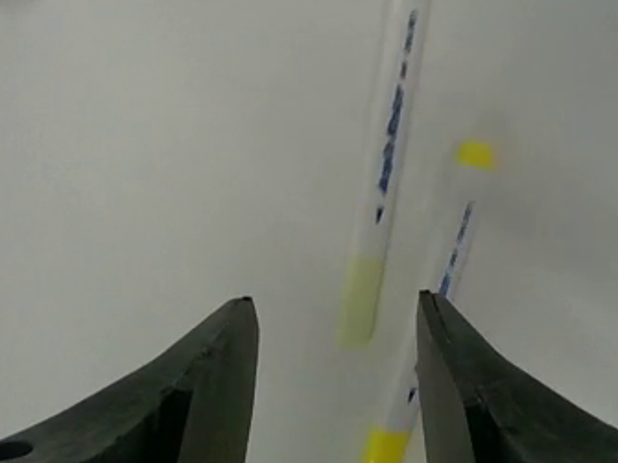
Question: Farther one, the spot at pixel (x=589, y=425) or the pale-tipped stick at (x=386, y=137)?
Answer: The pale-tipped stick at (x=386, y=137) is more distant.

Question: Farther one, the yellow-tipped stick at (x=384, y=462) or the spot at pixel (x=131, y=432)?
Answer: The yellow-tipped stick at (x=384, y=462) is more distant.

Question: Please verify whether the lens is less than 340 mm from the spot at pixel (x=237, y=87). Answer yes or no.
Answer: Yes

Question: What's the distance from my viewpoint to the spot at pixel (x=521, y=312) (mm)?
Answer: Close to 213 mm.

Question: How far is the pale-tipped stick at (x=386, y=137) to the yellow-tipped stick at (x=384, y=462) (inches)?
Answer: Just about 4.1 in.

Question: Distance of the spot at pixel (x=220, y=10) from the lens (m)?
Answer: 0.263 m.

